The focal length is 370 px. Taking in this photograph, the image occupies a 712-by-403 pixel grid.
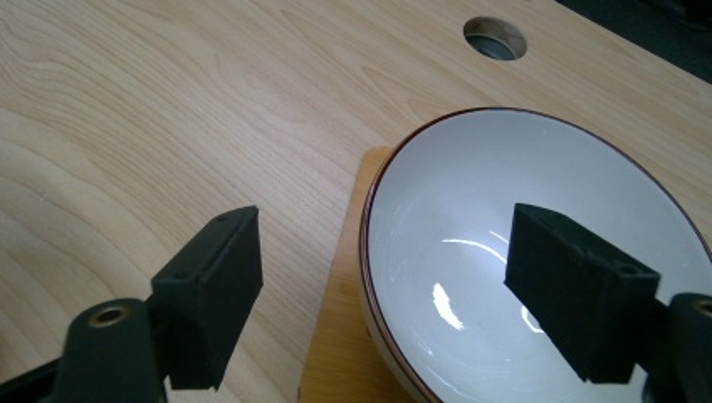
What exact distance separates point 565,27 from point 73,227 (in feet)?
1.155

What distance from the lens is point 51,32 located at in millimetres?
219

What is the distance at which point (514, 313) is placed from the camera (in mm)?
164

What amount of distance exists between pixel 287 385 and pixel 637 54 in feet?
1.113

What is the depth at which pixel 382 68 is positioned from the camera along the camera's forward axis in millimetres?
238

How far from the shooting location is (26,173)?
0.572ft

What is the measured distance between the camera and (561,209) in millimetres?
155

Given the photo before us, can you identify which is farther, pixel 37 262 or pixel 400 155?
pixel 37 262

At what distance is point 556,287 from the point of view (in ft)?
0.263

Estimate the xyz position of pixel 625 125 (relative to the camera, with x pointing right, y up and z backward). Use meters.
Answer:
(0.181, 0.051, -0.242)

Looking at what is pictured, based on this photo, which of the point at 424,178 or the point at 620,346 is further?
the point at 424,178

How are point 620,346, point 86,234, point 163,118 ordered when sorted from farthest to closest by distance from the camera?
point 163,118, point 86,234, point 620,346

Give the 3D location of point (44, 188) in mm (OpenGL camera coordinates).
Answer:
(-147, 6, -172)

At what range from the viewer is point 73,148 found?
18.4 centimetres

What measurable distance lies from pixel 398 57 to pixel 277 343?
19.2cm

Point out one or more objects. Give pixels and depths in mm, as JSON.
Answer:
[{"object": "small orange-brown board", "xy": [336, 334], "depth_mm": 154}]

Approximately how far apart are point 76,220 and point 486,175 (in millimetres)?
186

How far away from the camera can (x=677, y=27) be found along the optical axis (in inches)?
69.06
